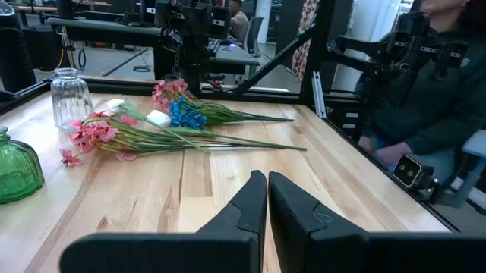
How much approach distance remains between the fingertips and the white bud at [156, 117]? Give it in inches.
15.1 inches
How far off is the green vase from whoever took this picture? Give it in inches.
11.5 inches
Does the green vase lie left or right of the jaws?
Left
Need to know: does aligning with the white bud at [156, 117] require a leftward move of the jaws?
Yes
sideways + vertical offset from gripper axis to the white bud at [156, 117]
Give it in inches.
Left by 7.6 inches, then down by 2.9 inches
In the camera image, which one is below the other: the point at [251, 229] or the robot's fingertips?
The point at [251, 229]
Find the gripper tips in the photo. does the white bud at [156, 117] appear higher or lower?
Higher
